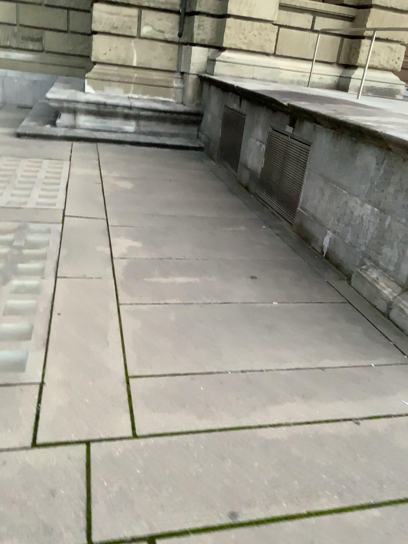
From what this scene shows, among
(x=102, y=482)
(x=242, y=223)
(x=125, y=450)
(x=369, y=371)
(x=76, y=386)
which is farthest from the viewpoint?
(x=242, y=223)

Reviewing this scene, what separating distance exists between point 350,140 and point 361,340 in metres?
1.78

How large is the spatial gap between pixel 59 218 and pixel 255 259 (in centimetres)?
185

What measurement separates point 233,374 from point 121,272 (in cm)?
132

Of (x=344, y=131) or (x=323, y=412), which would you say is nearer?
(x=323, y=412)

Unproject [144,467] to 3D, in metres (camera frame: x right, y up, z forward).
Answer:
(-0.23, -0.78, 1.75)

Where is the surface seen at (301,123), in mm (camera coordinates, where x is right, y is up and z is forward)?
(999, 1448, 4566)

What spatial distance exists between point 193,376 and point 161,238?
1961 millimetres

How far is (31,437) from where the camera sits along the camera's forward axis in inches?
71.7

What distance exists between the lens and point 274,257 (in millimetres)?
3988

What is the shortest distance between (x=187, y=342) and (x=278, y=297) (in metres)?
0.93

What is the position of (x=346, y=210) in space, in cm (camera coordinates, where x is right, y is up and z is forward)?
(122, 47, 382)

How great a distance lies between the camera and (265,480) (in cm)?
177

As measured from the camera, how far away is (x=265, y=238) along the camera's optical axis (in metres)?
4.45

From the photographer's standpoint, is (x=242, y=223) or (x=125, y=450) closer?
(x=125, y=450)

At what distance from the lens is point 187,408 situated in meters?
2.09

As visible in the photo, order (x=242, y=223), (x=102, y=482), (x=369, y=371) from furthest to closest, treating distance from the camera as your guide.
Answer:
(x=242, y=223) > (x=369, y=371) > (x=102, y=482)

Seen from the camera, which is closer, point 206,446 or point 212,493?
point 212,493

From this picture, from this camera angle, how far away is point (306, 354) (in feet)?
8.62

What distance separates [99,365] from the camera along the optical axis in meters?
2.30

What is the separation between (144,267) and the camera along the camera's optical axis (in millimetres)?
3441

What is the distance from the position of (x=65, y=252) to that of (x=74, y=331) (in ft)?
3.69

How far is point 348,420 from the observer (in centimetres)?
214
